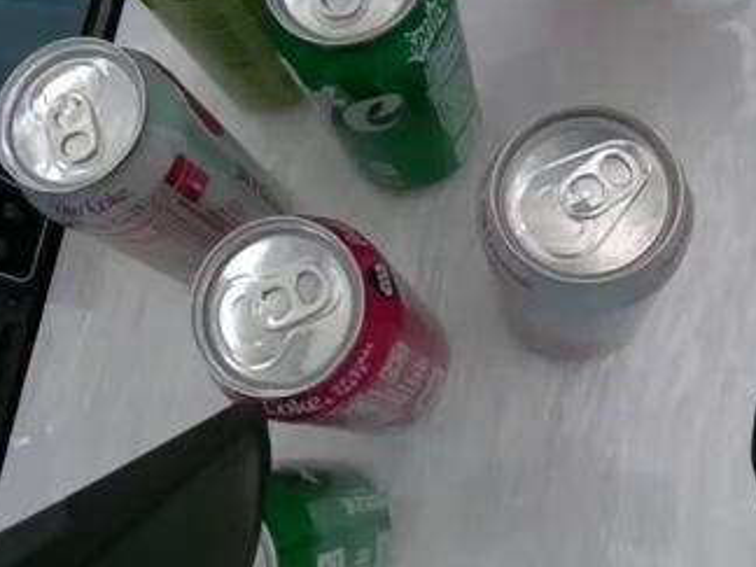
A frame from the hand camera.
(1) how far ahead along the gripper direction is the silver-topped can at (584, 197)
(Unit: mm)
Solution: 121 mm along the approach axis.
(2) The green can at (362, 1): still ahead of the fingertips after they advance 120 mm in the direction they face?
Solution: Yes.
(3) Along the direction of approach, how far does the red can at (316, 327) lie ahead of the tips in mm?
Solution: Around 111 mm forward.
(4) Does the direction the gripper faces take it within 30 mm of the red can at (316, 327)?
Solution: No.
